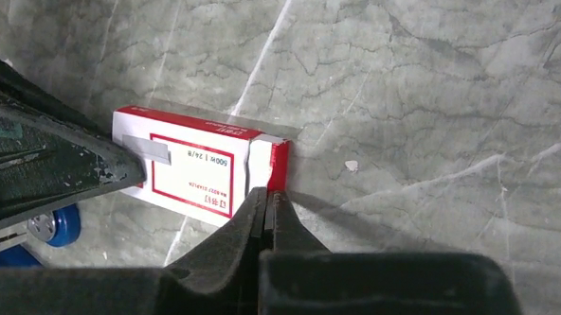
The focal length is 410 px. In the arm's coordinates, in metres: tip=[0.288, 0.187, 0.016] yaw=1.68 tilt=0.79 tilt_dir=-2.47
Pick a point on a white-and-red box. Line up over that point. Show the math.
White-and-red box: at (210, 159)
Going straight down, the gripper lands at: (284, 190)
Offset right in the picture ≈ -0.027 m
Offset up in the picture ≈ 0.012 m
Picture right, in the arm's axes = (cos(yaw), sin(yaw)) = (cos(1.68), sin(1.68)) = (-0.109, 0.994)
Picture up, in the arm's axes = (-sin(yaw), cos(yaw)) = (-0.994, -0.109)
Move = offset right × picture right + offset up × picture up = -0.027 × (-0.109, 0.994) + 0.012 × (-0.994, -0.109) = (-0.009, -0.028) m
Goal = tip + move = (0.288, 0.187) + (-0.009, -0.028) = (0.279, 0.159) m
Distance to move = √((-0.009)² + (-0.028)²) = 0.029 m
Already lined up (within 0.02 m)? 0.029 ≥ 0.02, so no
